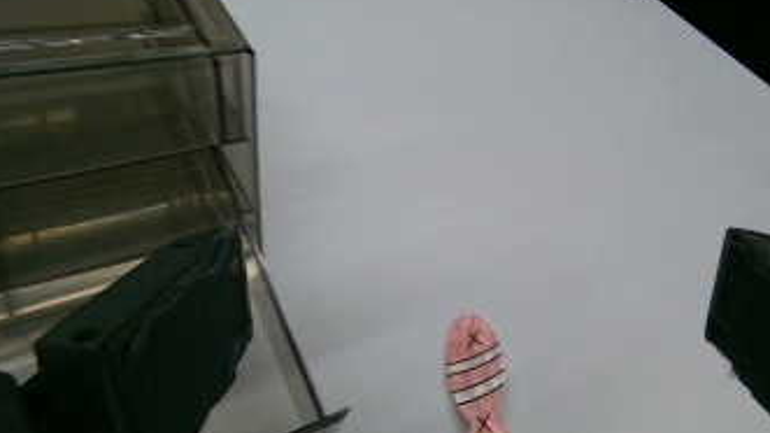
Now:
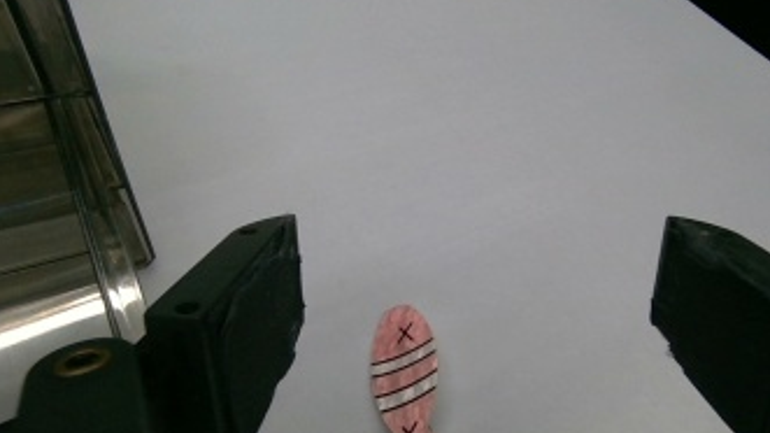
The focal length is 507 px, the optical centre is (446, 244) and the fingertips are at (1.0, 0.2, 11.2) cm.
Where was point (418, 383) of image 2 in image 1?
[488, 381]
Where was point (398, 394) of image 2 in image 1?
[472, 390]
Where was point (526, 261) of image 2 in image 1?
[573, 279]
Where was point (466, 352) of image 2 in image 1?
[526, 356]
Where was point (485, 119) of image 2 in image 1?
[530, 149]
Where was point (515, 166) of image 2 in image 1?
[558, 192]
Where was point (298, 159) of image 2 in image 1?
[368, 185]
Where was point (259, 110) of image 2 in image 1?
[332, 141]
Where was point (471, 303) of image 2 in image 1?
[527, 314]
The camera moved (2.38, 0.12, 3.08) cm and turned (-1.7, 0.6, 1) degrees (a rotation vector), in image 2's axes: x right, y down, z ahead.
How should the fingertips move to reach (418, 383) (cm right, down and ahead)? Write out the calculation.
Match in image 1: (488, 381)
Lens distortion: small
With the camera's turn undone = (488, 381) rotated by (1.7, -0.6, -1) degrees = (485, 364)
Disparity in x = 485 − 418 = 67 px
Pixels from centre = 485 − 446 = 39 px
Depth = (focal length × move right − pixels from centre × move ahead) / disparity = (507 × 2.38 − 39 × 3.08) / 67 = (1206.66 − 120.12) / 67 = 1086.54 / 67 = 16.2 cm
Right of the camera = (x − centre x) × depth / focal length = (418 − 446) × 16.2 / 507 = -0.9 cm
Down from the camera = (y − centre y) × depth / focal length = (383 − 244) × 16.2 / 507 = 4.4 cm
From the fingertips = (right, down, depth) − fingertips = (-0.9, 4.4, 16.2) − (1.0, 0.2, 11.2) = (-1.9, 4.2, 5.0) cm
Between the fingers? no
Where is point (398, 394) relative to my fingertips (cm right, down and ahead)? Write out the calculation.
Match in image 1: (472, 390)
Lens distortion: small
With the camera's turn undone = (472, 390) rotated by (1.7, -0.6, -1) degrees = (469, 373)
Disparity in x = 469 − 398 = 71 px
Pixels from centre = 469 − 446 = 23 px
Depth = (focal length × move right − pixels from centre × move ahead) / disparity = (507 × 2.38 − 23 × 3.08) / 71 = (1206.66 − 70.84) / 71 = 1135.82 / 71 = 16.0 cm
Right of the camera = (x − centre x) × depth / focal length = (398 − 446) × 16.0 / 507 = -1.5 cm
Down from the camera = (y − centre y) × depth / focal length = (394 − 244) × 16.0 / 507 = 4.7 cm
From the fingertips = (right, down, depth) − fingertips = (-1.5, 4.7, 16.0) − (1.0, 0.2, 11.2) = (-2.5, 4.5, 4.8) cm
Between the fingers? no
